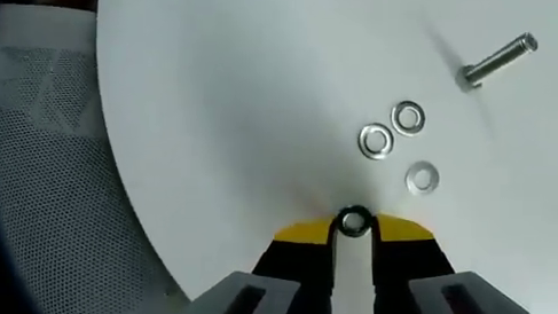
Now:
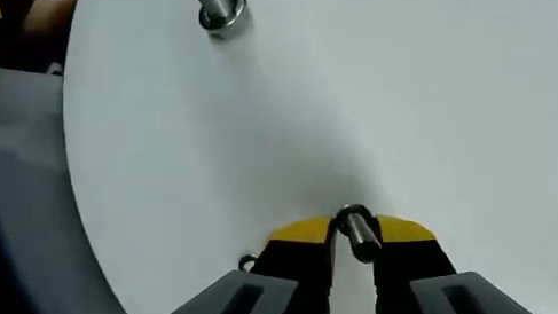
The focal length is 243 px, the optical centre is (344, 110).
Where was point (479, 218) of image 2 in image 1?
[549, 94]
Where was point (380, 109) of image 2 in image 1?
out of view
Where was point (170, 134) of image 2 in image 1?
[268, 13]
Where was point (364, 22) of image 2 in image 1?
out of view
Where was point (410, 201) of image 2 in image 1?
[503, 69]
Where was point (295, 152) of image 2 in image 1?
[410, 21]
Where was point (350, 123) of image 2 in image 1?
[449, 4]
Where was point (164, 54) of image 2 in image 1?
out of view
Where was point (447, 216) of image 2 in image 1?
[529, 86]
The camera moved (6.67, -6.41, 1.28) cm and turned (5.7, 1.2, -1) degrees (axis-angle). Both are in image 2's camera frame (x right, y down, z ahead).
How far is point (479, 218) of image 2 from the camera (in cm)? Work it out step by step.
In image 1: (549, 94)
Lens distortion: too large to triangulate
Depth by eye ≈ 12.6 cm
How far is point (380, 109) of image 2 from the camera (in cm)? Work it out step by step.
In image 1: out of view, so can't triangulate
Depth by eye ≈ 14.2 cm
